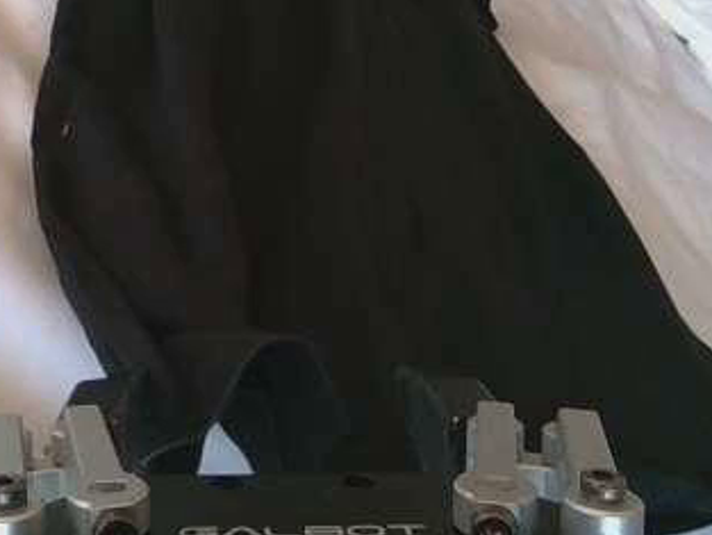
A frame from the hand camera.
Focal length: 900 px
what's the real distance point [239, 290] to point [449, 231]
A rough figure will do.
Approximately 167 millimeters
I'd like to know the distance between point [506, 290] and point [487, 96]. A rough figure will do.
Approximately 171 millimeters
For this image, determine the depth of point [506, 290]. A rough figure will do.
Approximately 469 millimeters
